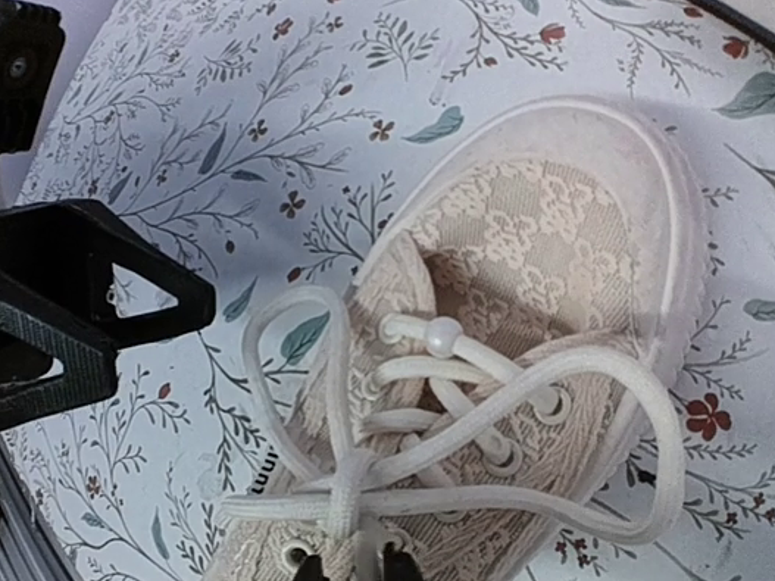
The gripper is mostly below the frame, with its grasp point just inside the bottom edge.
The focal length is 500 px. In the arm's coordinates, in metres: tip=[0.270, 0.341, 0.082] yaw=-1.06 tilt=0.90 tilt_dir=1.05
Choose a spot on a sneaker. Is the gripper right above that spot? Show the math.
Sneaker: pixel (547, 246)
Going straight down, the gripper lands at: (391, 561)
Offset right in the image: about 0.038 m
Offset up in the image: about 0.075 m
Image right, in the arm's axes = (cos(yaw), sin(yaw)) = (cos(-1.06), sin(-1.06)) = (0.489, -0.872)
Image up, in the arm's axes = (-sin(yaw), cos(yaw)) = (0.872, 0.489)
Move = offset right * image right + offset up * image up = 0.038 * (0.489, -0.872) + 0.075 * (0.872, 0.489) = (0.084, 0.004) m
Target = tip + move = (0.270, 0.341) + (0.084, 0.004) = (0.354, 0.345) m
Length of the move = sqrt(0.084^2 + 0.004^2) = 0.084 m
Lined up (within 0.02 m)? 0.084 >= 0.02, so no
